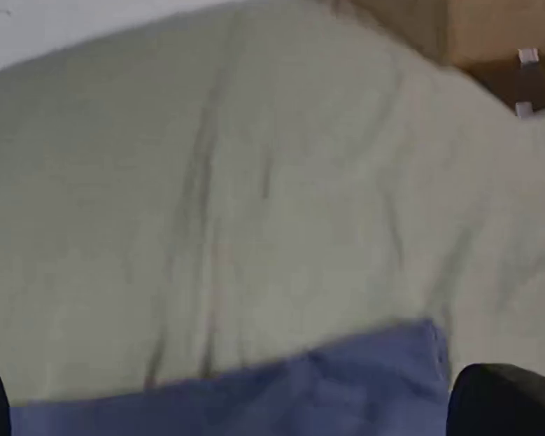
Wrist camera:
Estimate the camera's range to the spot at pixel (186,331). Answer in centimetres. approx. 32.0 centimetres
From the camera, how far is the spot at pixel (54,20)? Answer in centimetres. approx. 89.3 centimetres
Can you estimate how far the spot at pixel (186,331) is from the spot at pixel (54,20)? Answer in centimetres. approx. 100.6 centimetres
